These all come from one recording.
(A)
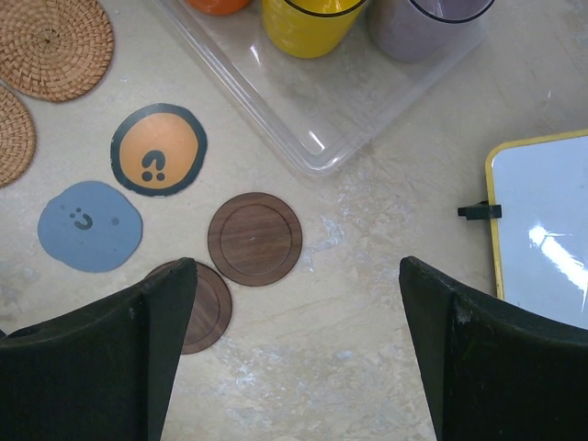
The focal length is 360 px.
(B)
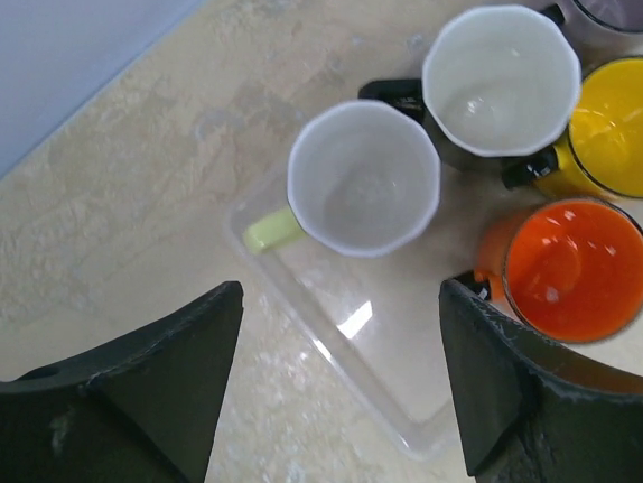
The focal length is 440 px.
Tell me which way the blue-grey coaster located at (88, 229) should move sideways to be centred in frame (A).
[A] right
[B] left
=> [A]
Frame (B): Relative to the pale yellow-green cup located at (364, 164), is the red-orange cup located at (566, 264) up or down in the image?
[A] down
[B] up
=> [A]
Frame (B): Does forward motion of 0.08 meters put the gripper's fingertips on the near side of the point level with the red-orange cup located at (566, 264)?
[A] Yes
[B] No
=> [A]
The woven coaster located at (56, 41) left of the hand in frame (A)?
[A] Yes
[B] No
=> [A]
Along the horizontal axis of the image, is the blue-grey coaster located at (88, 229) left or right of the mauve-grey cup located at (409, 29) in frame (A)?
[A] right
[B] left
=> [B]
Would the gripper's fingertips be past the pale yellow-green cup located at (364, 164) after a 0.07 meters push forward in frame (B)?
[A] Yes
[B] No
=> [B]
